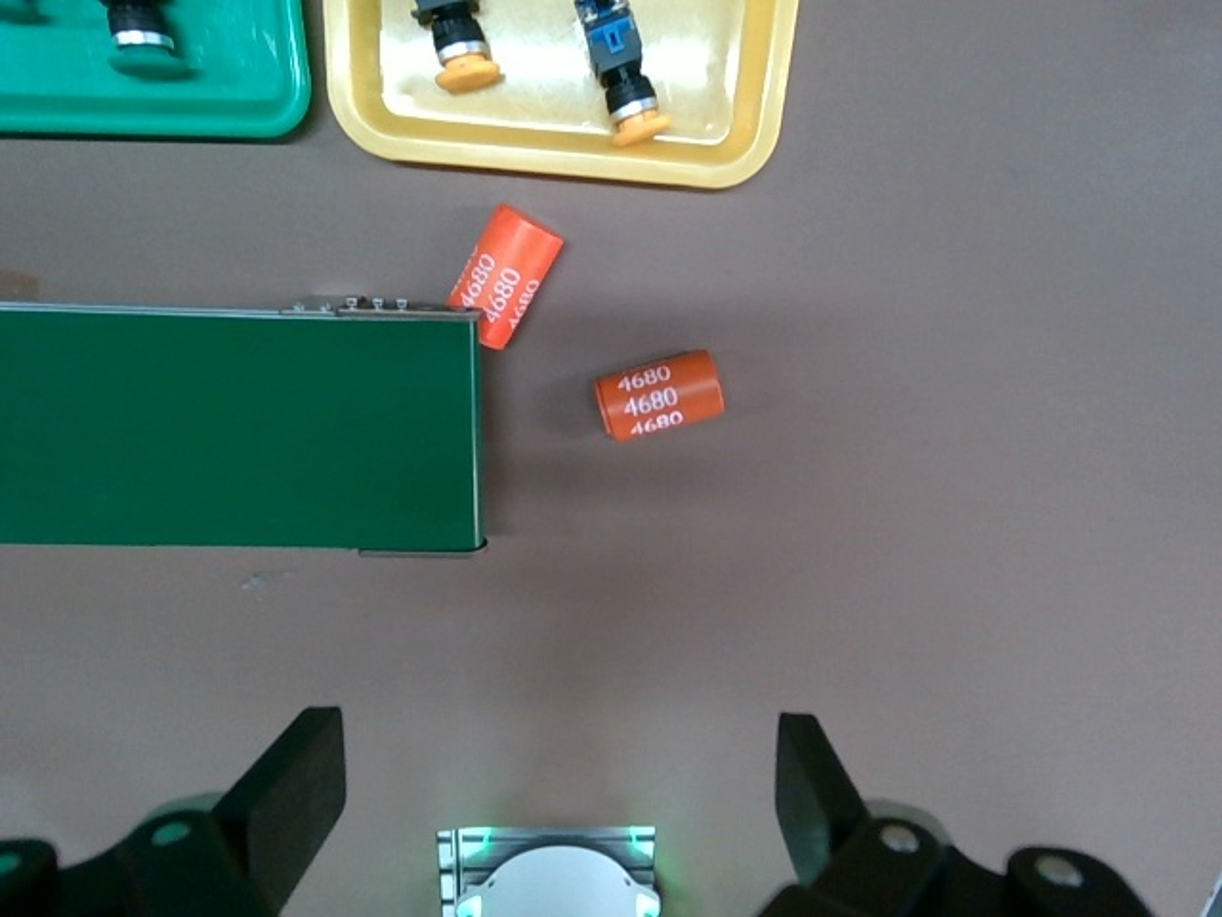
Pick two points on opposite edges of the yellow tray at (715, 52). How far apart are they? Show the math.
Real span ≈ 26.5 cm
Opposite edges: (329, 94), (783, 94)
Apparent span = 783 − 329 = 454 px
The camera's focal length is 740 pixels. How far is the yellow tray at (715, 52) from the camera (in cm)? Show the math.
Depth = focal length × real span / apparent span = 740 × 26.5 / 454 = 43.2 cm
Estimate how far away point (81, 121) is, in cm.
42.2
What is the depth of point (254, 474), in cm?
45.6
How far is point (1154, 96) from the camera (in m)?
0.467
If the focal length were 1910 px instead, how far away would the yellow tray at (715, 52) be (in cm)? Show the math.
Depth = focal length × real span / apparent span = 1910 × 26.5 / 454 = 111.5 cm
